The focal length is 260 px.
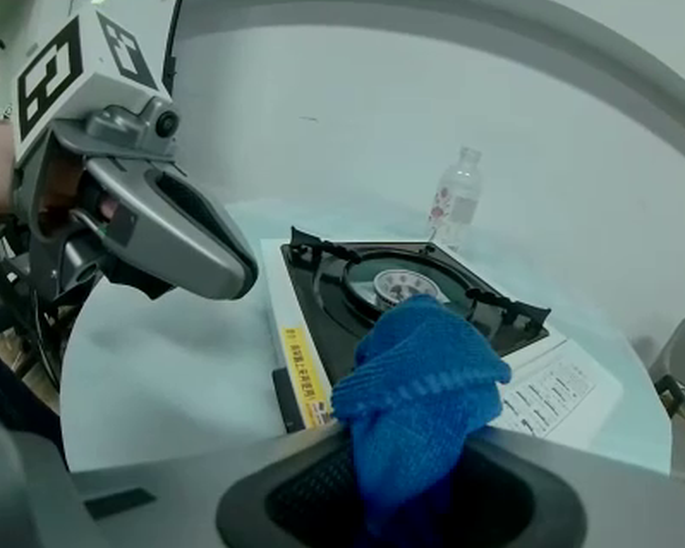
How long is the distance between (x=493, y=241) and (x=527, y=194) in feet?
0.71

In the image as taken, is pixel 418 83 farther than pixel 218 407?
Yes

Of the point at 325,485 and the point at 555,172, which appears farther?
the point at 555,172

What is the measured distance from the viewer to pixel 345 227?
2.016 feet

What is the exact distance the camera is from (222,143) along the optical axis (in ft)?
3.50

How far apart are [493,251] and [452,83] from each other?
1.817 ft

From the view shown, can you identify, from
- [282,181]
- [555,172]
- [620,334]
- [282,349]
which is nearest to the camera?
[282,349]

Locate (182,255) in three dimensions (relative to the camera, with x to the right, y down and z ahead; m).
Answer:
(-0.080, -0.010, 0.126)

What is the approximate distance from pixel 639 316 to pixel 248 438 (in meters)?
1.39

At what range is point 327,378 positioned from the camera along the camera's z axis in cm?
14.9

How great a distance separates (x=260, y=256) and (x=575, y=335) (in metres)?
0.57

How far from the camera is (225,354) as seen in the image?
25.5 centimetres

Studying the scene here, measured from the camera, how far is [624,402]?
193 millimetres

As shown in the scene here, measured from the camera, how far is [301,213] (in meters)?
0.66

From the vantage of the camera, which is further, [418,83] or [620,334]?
[418,83]

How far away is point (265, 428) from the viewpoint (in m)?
0.19

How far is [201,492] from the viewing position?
1.95 inches

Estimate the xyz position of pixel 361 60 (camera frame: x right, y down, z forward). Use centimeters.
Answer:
(2.7, -70.9, 74.3)

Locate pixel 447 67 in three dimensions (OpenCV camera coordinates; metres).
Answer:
(0.290, -0.657, 0.652)

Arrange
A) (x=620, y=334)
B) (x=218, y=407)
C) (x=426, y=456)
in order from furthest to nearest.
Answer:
(x=620, y=334) → (x=218, y=407) → (x=426, y=456)

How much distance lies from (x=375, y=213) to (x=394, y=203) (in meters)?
0.19

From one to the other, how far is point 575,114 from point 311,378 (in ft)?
3.29

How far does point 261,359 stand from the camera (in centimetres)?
25.4
